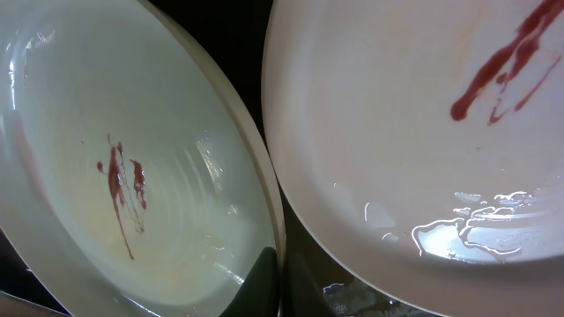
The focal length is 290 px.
**Question:** How far from the camera would you say the grey-green plate at (132, 158) is?
**Answer:** Roughly 13.8 centimetres.

**Question:** Find the depth of the smeared white plate at (397, 132).
**Answer:** Roughly 11.9 centimetres.

**Question:** Looking at this photo, what's the depth of the surface at (410, 175)?
**Answer:** Roughly 12.4 centimetres.

